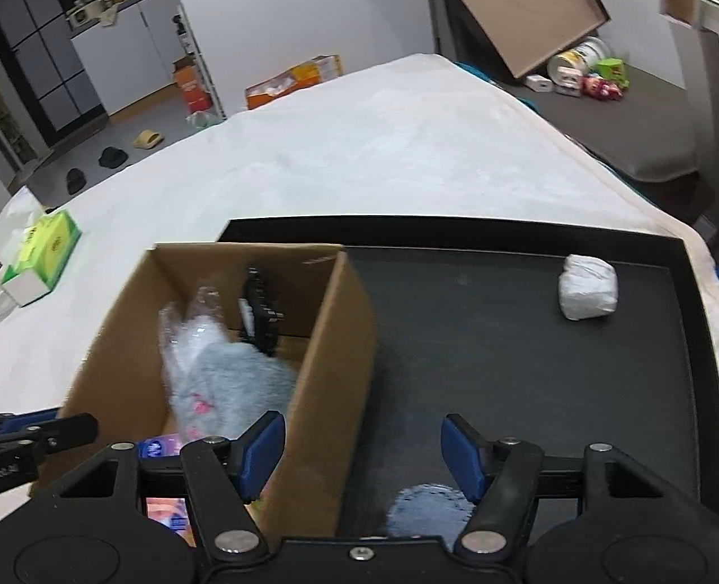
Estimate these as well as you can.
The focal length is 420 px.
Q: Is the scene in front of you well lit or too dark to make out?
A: Well lit
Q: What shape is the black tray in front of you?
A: Rectangular
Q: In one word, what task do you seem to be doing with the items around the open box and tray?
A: Sorting
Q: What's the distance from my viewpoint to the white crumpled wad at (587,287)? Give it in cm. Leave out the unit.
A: 27.2
